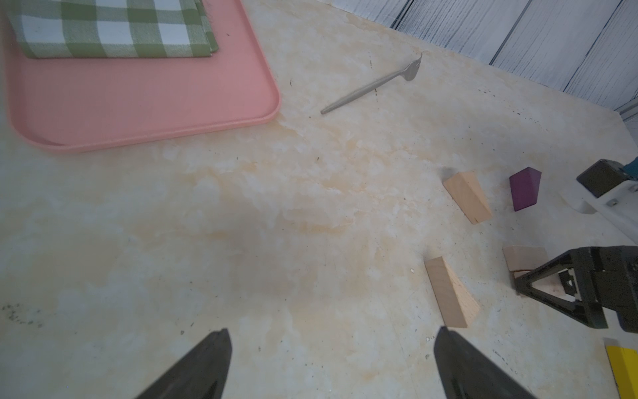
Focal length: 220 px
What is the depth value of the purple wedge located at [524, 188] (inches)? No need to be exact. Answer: 13 in
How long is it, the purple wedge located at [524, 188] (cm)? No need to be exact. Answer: 5 cm
